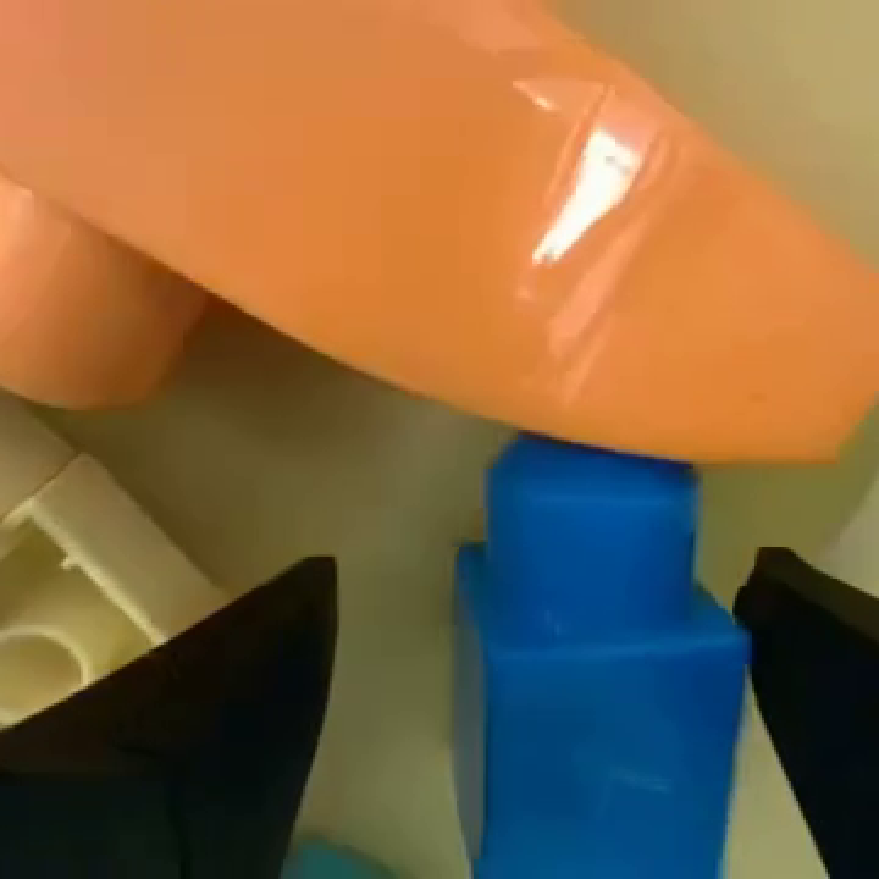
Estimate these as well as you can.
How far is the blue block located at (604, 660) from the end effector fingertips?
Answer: 2.4 centimeters
